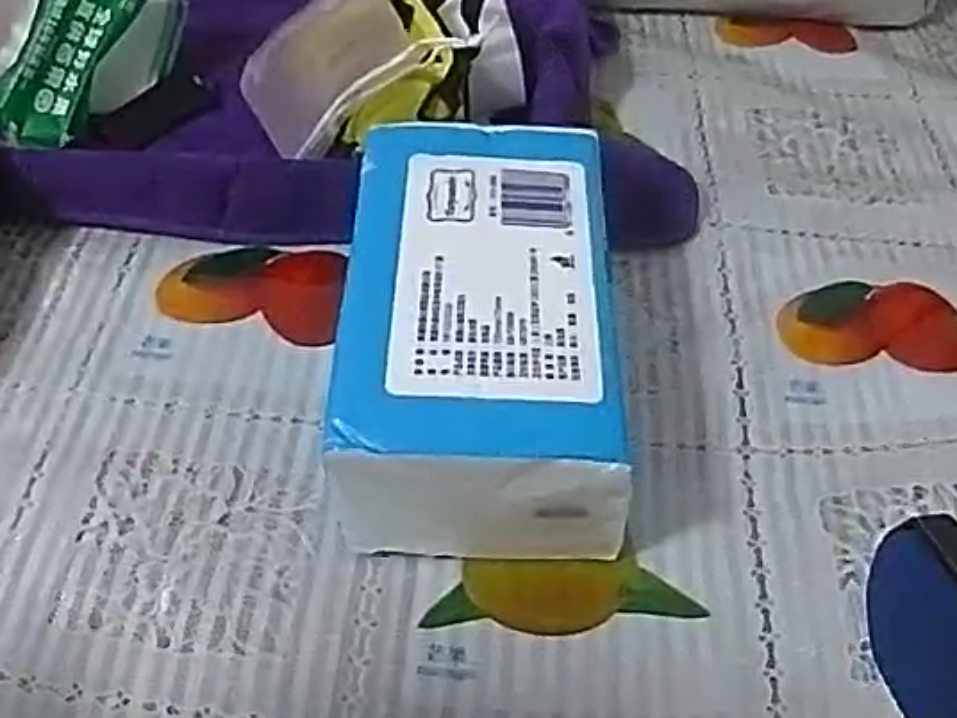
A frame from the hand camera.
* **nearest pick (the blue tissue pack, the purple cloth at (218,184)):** The blue tissue pack.
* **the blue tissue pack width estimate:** 86 mm.
